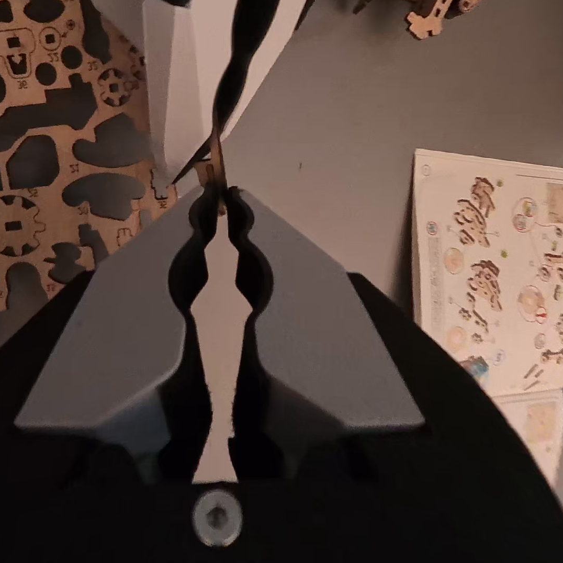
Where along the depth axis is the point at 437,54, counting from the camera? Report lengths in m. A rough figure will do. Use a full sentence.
The estimated depth of the point at 437,54 from the camera is 0.24 meters.
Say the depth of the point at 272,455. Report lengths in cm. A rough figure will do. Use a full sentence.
The camera is separated from the point at 272,455 by 23 centimeters.
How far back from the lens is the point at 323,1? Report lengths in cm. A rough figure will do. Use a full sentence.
Relative to the camera, the point at 323,1 sits at a depth of 20 centimeters.
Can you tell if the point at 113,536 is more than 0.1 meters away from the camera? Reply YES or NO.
NO
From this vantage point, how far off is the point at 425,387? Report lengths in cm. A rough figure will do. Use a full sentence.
In this image, the depth of the point at 425,387 is roughly 8 centimeters.
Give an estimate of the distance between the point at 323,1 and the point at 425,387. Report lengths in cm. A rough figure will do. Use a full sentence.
The real-world distance between the point at 323,1 and the point at 425,387 is approximately 20 centimeters.
